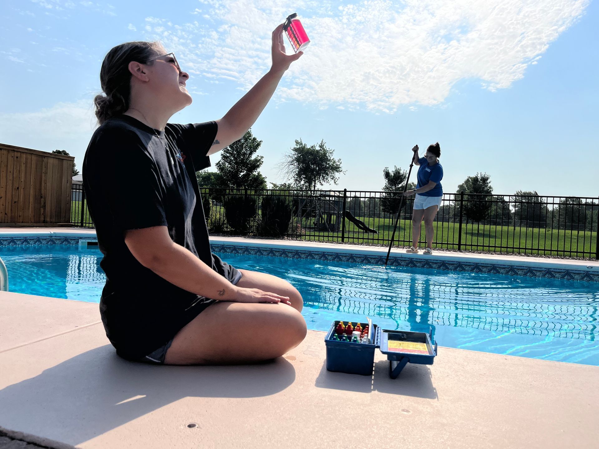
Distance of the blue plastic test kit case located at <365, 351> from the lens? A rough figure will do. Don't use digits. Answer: five feet
